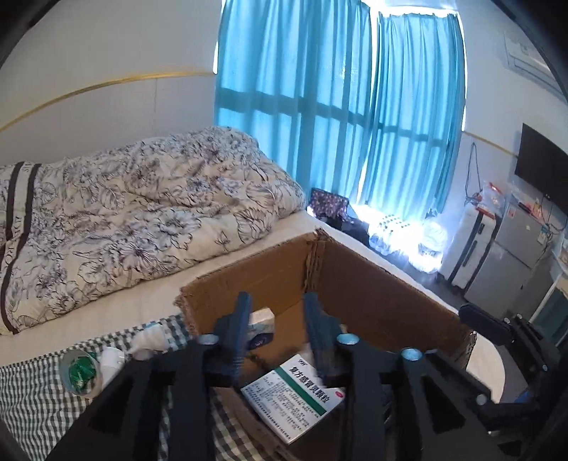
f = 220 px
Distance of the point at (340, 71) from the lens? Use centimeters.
137.1

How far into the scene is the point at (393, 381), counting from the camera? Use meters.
0.063

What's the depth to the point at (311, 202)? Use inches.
77.9

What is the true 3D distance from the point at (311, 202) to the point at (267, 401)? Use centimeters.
191.6

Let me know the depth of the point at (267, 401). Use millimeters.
169

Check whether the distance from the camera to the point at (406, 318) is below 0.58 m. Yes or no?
Yes

